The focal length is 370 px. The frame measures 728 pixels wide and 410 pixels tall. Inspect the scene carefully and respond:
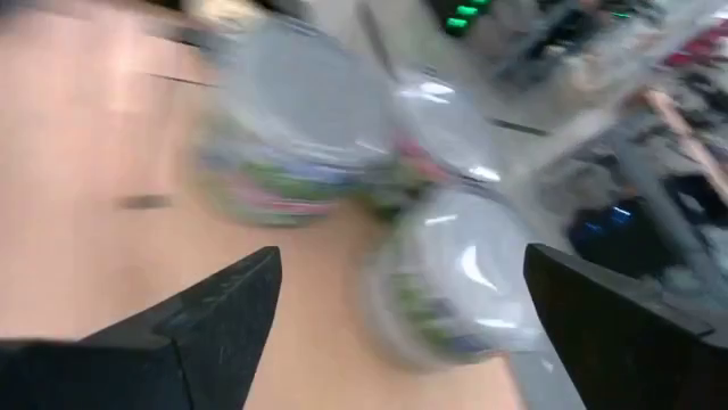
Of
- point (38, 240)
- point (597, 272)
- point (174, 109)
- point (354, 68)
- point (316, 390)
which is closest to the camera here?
point (597, 272)

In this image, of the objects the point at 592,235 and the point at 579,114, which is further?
the point at 579,114

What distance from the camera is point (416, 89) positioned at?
0.212 m

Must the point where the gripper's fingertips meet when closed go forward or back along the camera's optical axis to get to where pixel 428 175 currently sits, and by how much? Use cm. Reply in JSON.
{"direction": "forward", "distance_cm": 8.3}

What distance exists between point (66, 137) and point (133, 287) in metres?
0.139

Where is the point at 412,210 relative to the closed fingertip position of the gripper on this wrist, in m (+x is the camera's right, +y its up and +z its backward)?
(0.018, 0.016, -0.099)

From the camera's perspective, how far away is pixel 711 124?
215.1 cm

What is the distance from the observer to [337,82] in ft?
0.576

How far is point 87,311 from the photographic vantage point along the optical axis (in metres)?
0.252

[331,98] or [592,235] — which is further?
[592,235]

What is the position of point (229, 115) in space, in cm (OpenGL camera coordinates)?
(-5.2, 3.5, -14.5)

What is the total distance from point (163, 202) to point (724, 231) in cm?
292.2

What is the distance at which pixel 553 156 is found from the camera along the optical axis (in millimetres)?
2893

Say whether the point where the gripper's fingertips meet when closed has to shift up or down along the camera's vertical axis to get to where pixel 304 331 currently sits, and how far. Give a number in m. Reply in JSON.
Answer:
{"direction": "down", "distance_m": 0.093}

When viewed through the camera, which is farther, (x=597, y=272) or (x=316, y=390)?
(x=316, y=390)

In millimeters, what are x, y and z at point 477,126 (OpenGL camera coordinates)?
(71, 49, -229)

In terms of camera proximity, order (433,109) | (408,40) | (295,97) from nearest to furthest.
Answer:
(295,97), (433,109), (408,40)

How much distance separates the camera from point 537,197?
94.91 inches

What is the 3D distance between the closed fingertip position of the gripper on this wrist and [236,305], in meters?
0.048

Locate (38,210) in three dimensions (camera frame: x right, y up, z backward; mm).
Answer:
(-234, -3, -265)

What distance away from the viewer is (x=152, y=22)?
15.85 inches

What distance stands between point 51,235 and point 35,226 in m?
0.011

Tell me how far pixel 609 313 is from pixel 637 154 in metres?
2.813

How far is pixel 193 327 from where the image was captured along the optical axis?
6.3 cm

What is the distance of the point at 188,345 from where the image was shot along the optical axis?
0.204 feet

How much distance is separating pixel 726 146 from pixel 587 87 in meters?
1.885

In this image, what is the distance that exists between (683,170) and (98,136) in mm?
2945
